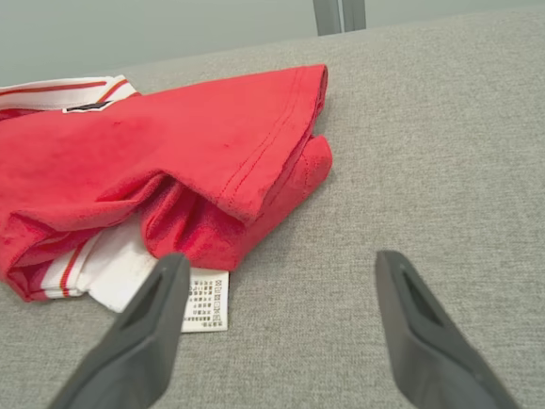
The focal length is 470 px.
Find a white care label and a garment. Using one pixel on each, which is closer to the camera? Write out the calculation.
White care label: at (208, 280), depth ≈ 21.1 cm
Garment: at (32, 162), depth ≈ 27.5 cm
Comparison: 21.1 < 27.5
Closer: white care label
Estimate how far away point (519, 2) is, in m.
0.64
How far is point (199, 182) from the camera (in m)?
0.19
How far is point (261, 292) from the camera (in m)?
0.21
